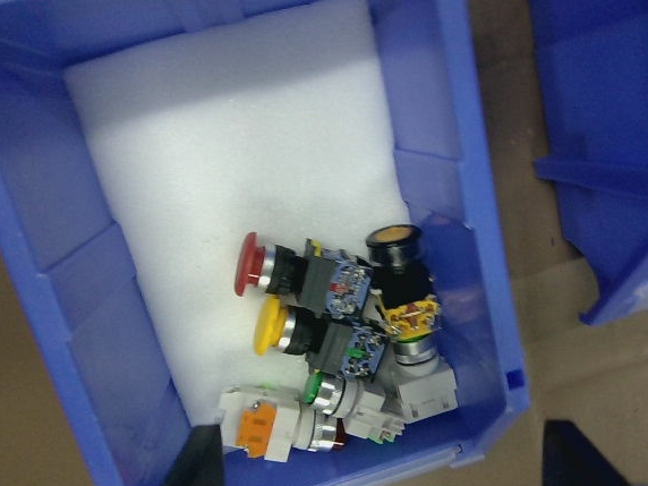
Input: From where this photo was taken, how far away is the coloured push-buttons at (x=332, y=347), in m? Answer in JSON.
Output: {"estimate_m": 0.305}
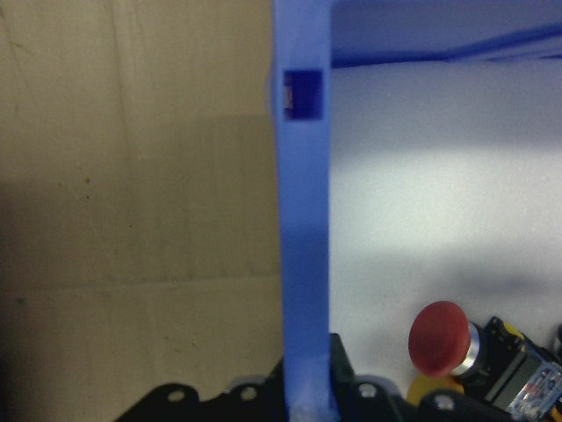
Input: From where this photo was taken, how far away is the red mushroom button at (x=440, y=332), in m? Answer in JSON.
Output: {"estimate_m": 0.287}
